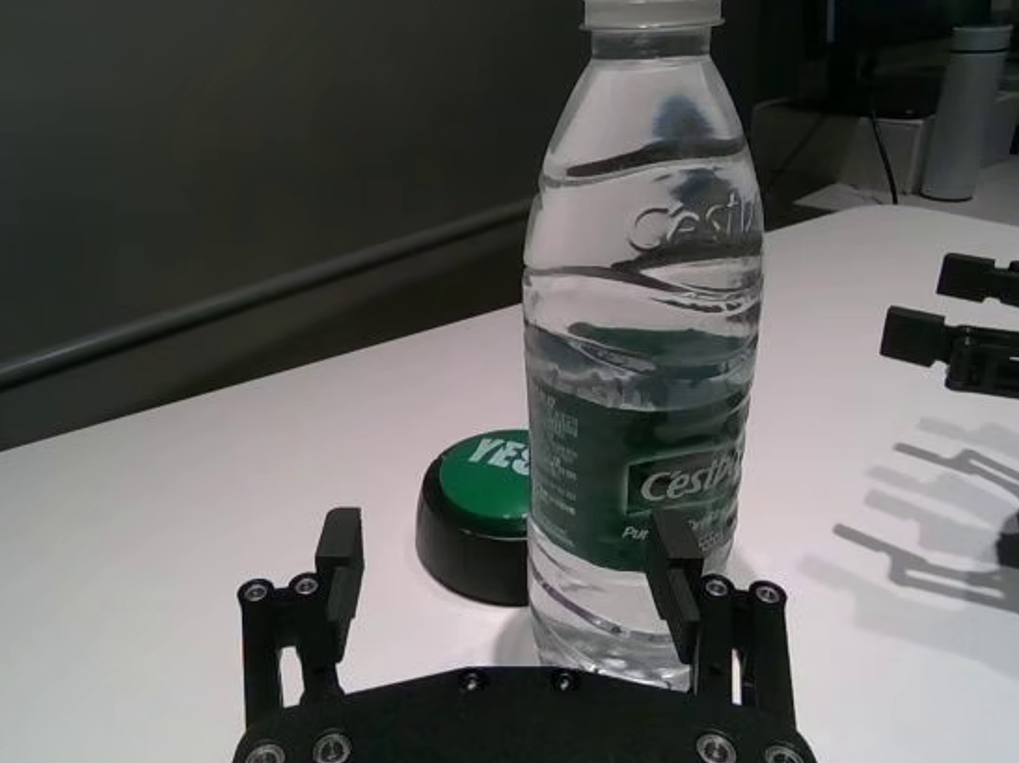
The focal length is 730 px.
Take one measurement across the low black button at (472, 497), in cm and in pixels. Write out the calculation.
Physical span ≈ 7.0 cm
Endpoints: (472, 438), (472, 600)
Span in the image = 600 − 438 = 162 px
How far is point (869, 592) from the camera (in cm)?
27.7
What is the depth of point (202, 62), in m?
0.737
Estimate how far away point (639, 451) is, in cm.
18.5
